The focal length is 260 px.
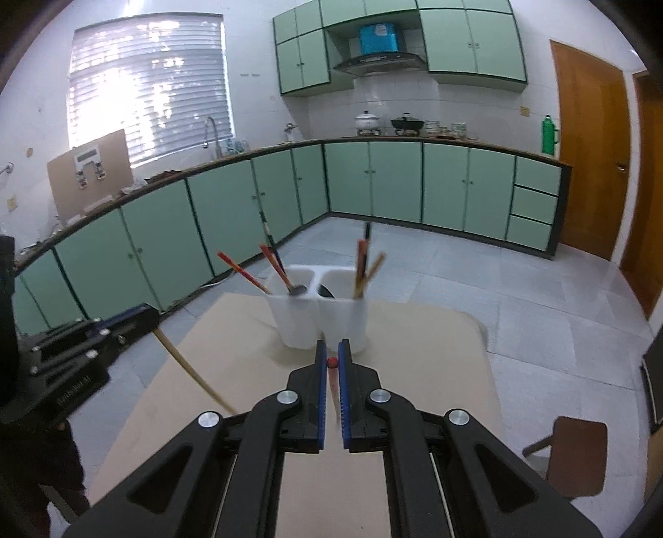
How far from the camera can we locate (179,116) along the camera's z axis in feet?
4.60

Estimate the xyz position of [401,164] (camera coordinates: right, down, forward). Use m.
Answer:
(0.563, -0.945, 1.851)

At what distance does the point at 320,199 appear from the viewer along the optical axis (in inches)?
91.52

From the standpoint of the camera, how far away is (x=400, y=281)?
4.740ft

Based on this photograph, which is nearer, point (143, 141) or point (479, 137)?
point (143, 141)

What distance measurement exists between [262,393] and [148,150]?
1.93m

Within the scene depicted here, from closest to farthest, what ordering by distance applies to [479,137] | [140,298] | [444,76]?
1. [140,298]
2. [444,76]
3. [479,137]

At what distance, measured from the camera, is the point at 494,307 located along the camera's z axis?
3.792ft

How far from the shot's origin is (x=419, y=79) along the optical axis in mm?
1719

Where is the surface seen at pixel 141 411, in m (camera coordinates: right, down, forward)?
(-0.324, 0.221, 0.297)

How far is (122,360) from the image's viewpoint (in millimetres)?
1024

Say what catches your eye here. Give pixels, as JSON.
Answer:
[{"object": "red-patterned chopstick", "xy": [332, 375]}, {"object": "wooden chopstick", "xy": [193, 373]}, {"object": "brown stool", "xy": [576, 455]}]

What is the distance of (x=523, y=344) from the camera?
0.91 metres

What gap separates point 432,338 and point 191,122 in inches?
86.21

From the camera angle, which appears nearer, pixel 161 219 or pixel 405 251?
pixel 161 219

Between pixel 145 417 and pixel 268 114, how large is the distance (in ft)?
8.71

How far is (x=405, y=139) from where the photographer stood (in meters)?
1.71

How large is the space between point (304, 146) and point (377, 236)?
992 mm
